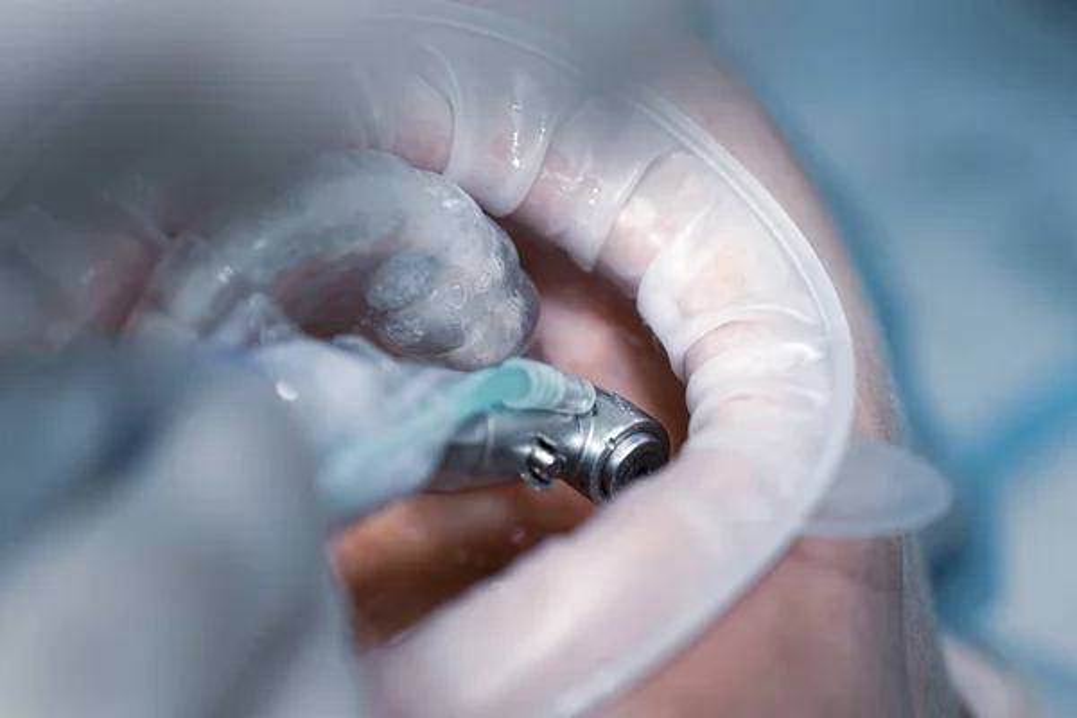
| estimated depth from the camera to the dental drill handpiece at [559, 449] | 22.9 centimeters |
